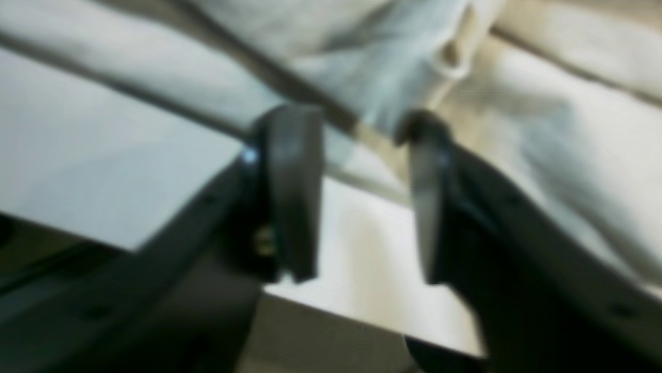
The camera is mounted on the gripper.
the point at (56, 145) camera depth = 157 millimetres
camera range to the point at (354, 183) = 156 millimetres
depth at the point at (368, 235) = 160 millimetres
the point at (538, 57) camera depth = 126 millimetres
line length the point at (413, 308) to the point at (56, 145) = 145 millimetres
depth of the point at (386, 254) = 161 millimetres
